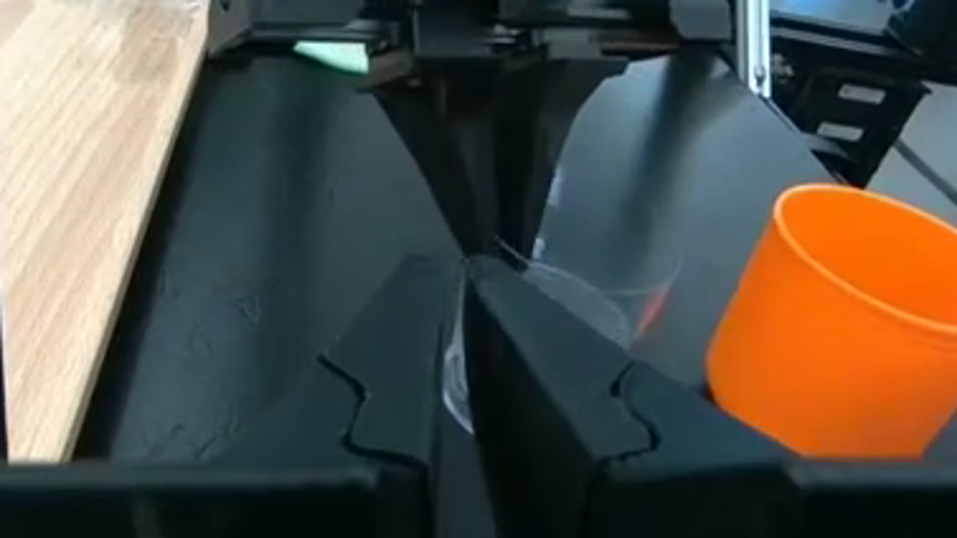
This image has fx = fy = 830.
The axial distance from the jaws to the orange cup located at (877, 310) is 5 in.
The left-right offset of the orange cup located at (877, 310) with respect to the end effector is 6 in right.
